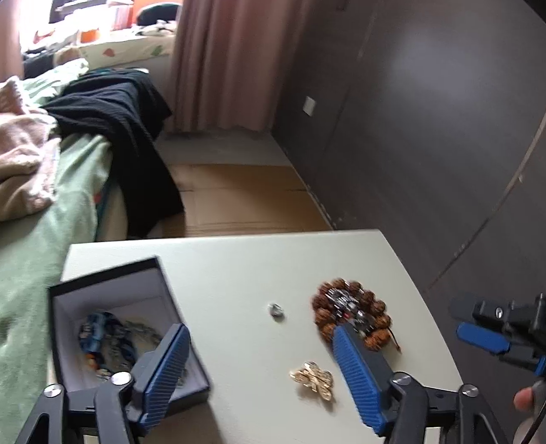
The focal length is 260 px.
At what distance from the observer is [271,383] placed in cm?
18.6

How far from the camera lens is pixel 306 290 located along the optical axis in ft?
0.883

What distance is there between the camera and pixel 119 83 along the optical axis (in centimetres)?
75.0

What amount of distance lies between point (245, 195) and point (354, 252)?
0.837m

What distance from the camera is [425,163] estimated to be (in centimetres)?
62.8

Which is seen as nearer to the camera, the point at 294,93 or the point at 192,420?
the point at 192,420

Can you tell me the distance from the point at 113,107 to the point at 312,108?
932 millimetres

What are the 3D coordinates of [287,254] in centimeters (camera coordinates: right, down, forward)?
(1.7, 3.8, 30.3)

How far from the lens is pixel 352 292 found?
258 mm

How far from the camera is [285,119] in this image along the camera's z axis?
4.833 feet

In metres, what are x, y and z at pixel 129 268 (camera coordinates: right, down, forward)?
(-0.113, 0.034, 0.178)

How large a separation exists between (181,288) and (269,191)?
0.975 m

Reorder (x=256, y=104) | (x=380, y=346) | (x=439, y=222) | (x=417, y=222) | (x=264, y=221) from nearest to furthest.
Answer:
(x=380, y=346), (x=439, y=222), (x=417, y=222), (x=264, y=221), (x=256, y=104)

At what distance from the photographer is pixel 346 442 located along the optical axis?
0.497 ft

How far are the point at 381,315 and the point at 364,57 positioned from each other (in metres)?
0.959

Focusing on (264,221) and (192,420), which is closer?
(192,420)

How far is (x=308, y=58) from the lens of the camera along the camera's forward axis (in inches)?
46.09

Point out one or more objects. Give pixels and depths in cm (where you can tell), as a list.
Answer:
- small silver ring [276,309]
- gold brooch [311,380]: 19.2 cm
- black box [107,273]: 16.8 cm
- black garment [120,123]: 50.7 cm
- dark wardrobe wall [445,115]: 54.2 cm
- white table [258,436]: 14.8 cm
